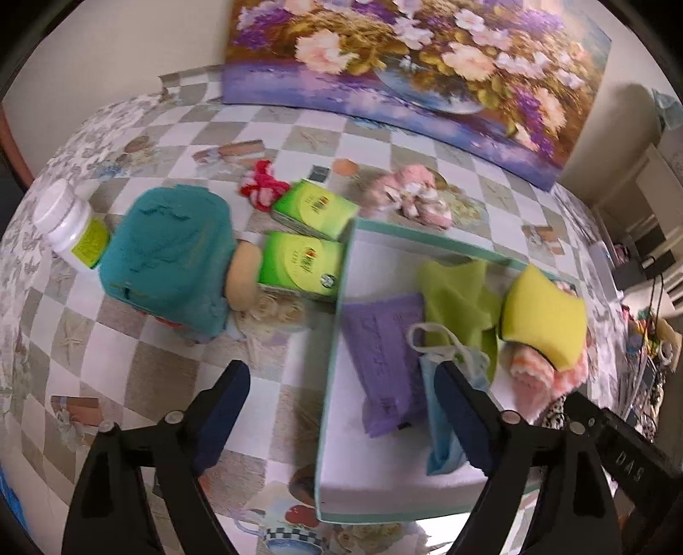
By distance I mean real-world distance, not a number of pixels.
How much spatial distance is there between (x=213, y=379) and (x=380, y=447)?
0.454 feet

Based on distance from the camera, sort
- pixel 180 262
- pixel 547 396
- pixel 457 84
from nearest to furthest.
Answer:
pixel 180 262
pixel 547 396
pixel 457 84

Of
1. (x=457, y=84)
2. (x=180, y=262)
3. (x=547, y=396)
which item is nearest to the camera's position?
(x=180, y=262)

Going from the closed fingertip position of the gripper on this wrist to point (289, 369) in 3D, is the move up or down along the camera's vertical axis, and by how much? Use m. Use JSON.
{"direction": "down", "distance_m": 0.023}

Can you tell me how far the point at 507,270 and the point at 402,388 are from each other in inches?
6.99

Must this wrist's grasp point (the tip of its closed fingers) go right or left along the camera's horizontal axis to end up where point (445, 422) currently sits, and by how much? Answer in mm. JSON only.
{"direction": "right", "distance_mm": 66}

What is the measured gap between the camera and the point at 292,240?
0.676 ft

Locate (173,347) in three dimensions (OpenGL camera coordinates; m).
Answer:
(-0.137, -0.044, -0.181)

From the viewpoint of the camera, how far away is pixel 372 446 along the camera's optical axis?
0.173 meters

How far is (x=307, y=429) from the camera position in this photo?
17.5cm

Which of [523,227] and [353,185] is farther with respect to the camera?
[523,227]

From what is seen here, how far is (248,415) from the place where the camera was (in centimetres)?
17.2

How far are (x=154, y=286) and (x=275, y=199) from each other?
5.86 inches

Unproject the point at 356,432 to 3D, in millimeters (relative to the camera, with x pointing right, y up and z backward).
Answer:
(12, -103, -176)

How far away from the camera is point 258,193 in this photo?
9.03 inches

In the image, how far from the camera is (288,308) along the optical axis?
0.208 metres

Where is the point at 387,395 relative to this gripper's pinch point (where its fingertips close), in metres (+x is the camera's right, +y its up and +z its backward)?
(0.032, -0.034, -0.036)

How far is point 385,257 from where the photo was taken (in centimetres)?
23.3

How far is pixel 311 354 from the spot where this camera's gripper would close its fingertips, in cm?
7.2

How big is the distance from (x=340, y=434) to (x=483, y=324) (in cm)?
14.0

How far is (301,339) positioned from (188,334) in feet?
0.313

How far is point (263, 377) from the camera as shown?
18.6cm

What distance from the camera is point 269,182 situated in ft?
0.747

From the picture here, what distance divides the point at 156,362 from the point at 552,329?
1.130 feet

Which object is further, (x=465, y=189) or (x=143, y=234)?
(x=465, y=189)

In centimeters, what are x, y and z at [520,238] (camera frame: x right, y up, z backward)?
(23.8, 7.2, -28.3)
